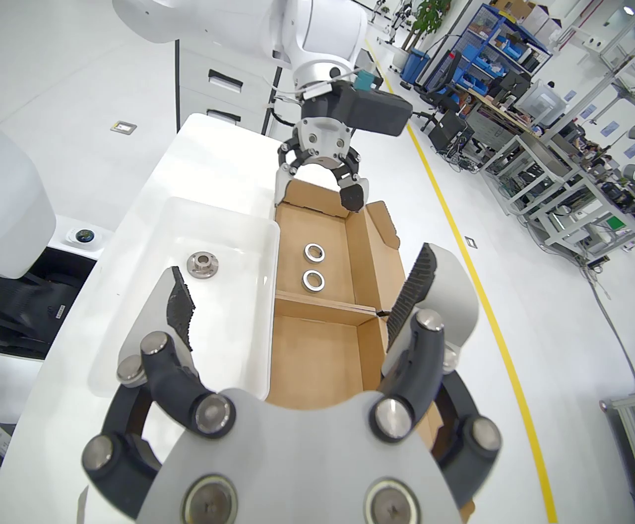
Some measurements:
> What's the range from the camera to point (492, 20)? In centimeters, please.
About 361.3 centimeters
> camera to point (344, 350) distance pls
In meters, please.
About 0.462 meters
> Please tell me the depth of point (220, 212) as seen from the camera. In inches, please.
About 17.0 inches
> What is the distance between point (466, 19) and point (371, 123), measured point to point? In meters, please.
About 6.405 meters
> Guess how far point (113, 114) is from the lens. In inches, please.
About 61.3 inches
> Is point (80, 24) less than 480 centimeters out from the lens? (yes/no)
Yes
